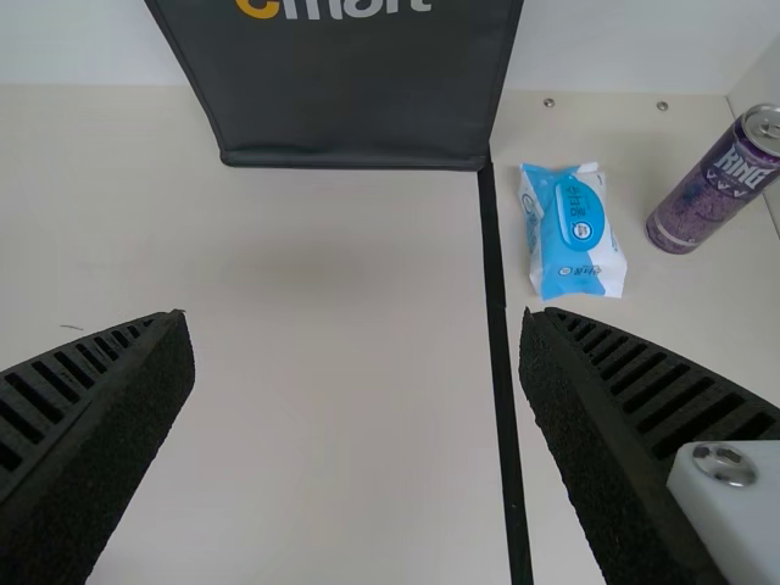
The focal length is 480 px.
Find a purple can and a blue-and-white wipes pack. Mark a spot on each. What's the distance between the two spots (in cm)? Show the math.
Purple can: at (740, 165), depth ~ 38.0 cm
Blue-and-white wipes pack: at (578, 256), depth ~ 44.1 cm
Offset in the image plane ~ 12.8 cm
Depth offset = 44.1 - 38.0 = 6.1 cm
Distance = sqrt(offset in the image plane**2 + depth offset**2) = sqrt(12.8**2 + 6.1**2) = 14.2 cm
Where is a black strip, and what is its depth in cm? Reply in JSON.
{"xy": [518, 542], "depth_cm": 38.3}
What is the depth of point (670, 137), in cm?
56.5
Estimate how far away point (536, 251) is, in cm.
46.1
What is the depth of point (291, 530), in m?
0.385
